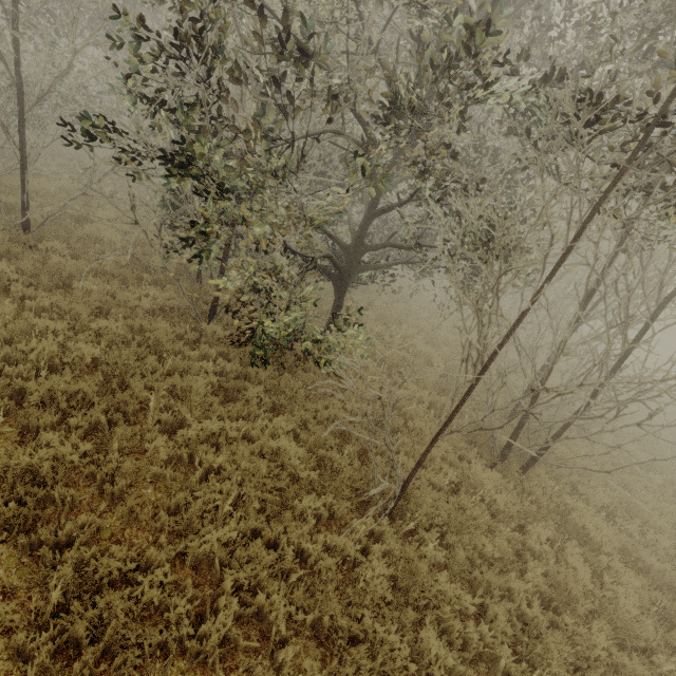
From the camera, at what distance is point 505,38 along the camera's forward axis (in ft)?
11.2

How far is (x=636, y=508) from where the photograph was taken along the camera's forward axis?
26.0ft

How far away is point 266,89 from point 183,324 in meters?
5.26

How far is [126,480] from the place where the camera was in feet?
13.9

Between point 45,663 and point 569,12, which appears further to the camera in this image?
point 569,12

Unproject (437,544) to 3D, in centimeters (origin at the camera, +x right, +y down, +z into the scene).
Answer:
(156, 323, 529)

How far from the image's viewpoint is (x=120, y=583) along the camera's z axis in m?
3.56

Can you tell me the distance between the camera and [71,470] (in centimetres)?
436

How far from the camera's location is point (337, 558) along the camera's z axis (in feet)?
14.3

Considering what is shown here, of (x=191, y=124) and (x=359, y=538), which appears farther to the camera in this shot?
(x=359, y=538)

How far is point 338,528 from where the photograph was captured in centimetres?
512

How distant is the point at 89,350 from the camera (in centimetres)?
568

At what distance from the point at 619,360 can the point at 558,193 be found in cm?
475

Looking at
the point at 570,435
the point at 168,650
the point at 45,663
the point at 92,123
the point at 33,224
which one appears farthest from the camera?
the point at 570,435

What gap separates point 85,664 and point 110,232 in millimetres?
10189

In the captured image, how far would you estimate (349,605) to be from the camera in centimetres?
418

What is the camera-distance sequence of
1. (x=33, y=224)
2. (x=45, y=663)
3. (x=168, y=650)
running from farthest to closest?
(x=33, y=224) → (x=168, y=650) → (x=45, y=663)

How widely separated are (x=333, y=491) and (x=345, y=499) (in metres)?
0.39

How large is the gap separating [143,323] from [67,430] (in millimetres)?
2612

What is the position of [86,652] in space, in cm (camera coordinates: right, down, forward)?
(-216, 269, 289)

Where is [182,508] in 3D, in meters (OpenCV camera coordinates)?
(-1.96, 2.15, 4.25)

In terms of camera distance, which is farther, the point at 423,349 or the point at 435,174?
the point at 423,349

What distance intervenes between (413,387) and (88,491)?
23.8 ft
